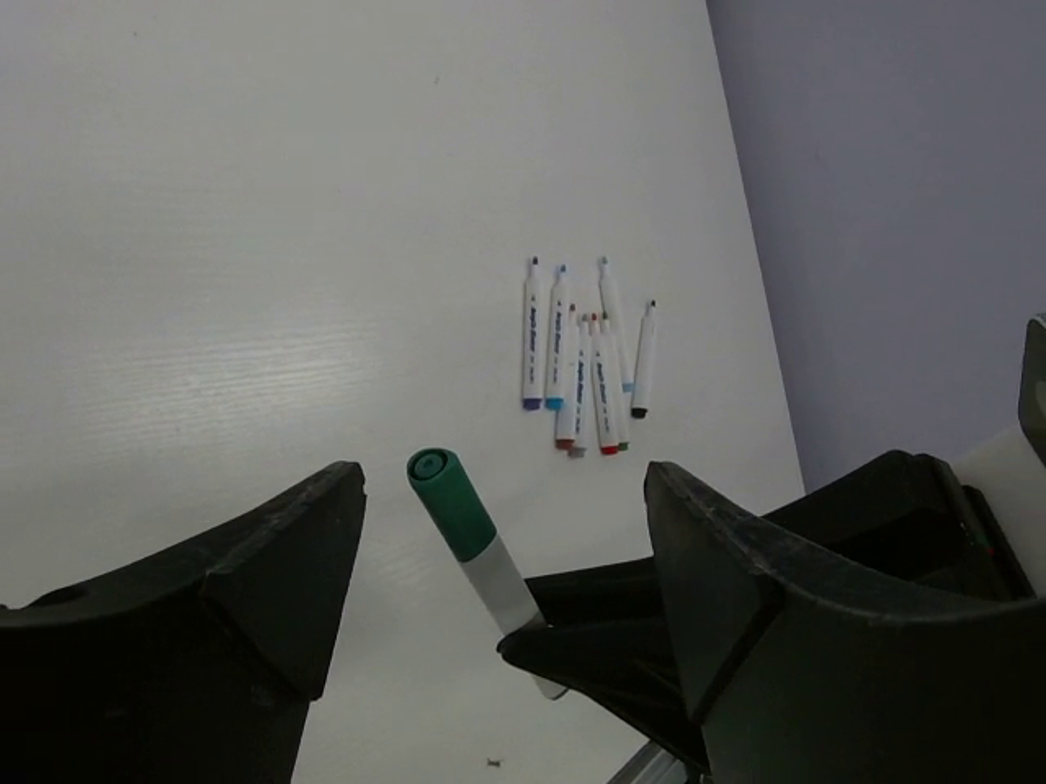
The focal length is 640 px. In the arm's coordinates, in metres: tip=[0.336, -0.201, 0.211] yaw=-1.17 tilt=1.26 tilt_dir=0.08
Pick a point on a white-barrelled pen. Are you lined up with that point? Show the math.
White-barrelled pen: at (608, 286)
Spot straight below the gripper: (207, 513)
Offset right in the image ≈ 0.288 m
Offset up in the image ≈ 0.193 m
Image right, in the arm's axes = (cos(yaw), sin(yaw)) = (cos(-1.17), sin(-1.17)) = (0.390, -0.921)
Image up, in the arm's axes = (-sin(yaw), cos(yaw)) = (0.921, 0.390)
Move = offset right * image right + offset up * image up = 0.288 * (0.390, -0.921) + 0.193 * (0.921, 0.390) = (0.290, -0.190) m
Target = tip + move = (0.336, -0.201) + (0.290, -0.190) = (0.626, -0.391) m
Length of the move = sqrt(0.290^2 + (-0.190)^2) = 0.347 m
Lined up (within 0.02 m)? 0.347 >= 0.02, so no
